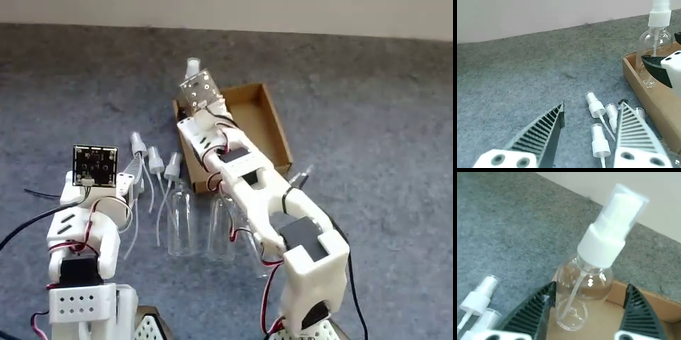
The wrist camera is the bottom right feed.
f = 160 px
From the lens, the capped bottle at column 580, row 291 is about 0.105m away.
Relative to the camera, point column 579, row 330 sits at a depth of 0.169m.
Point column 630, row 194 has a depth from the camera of 0.073m.
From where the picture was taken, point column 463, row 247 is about 0.215m away.
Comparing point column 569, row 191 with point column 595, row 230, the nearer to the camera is point column 595, row 230.
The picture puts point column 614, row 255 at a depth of 0.085m.
